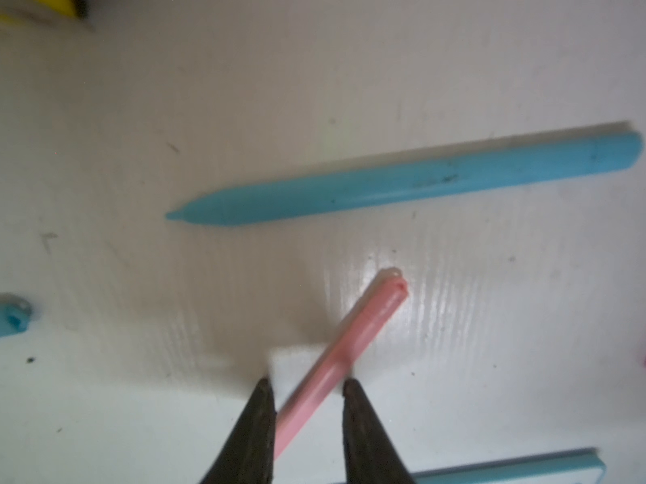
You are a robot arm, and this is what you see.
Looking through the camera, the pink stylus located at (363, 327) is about 9 centimetres away.
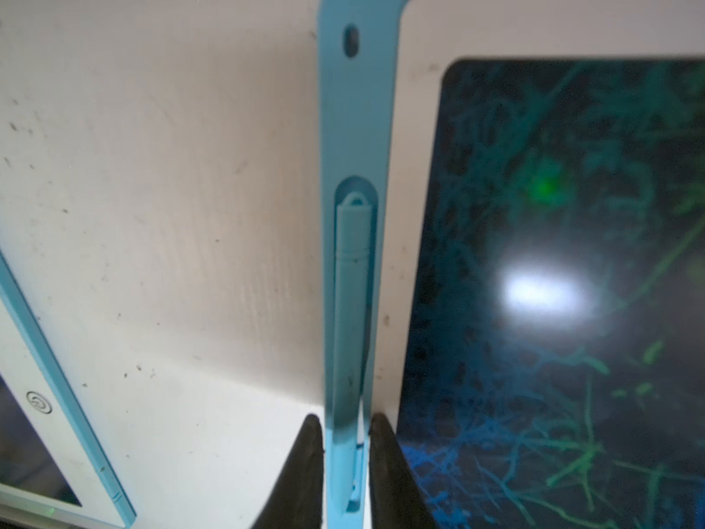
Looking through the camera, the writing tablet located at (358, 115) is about 6 centimetres away.
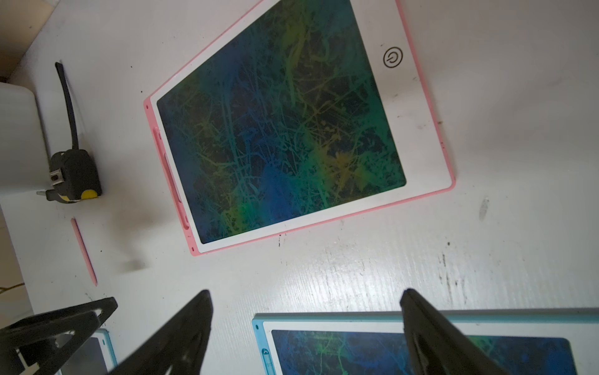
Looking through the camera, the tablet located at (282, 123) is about 19 centimetres away.
